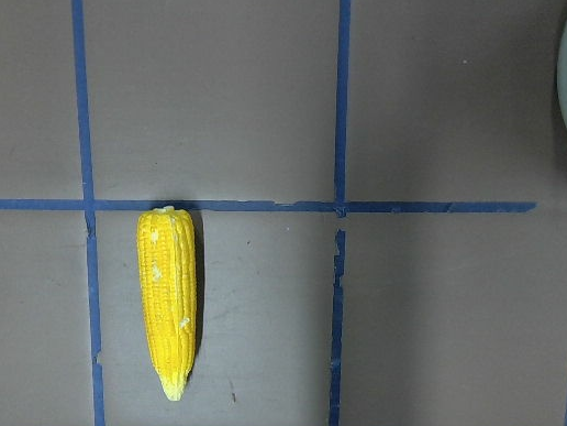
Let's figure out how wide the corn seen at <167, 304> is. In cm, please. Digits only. 4
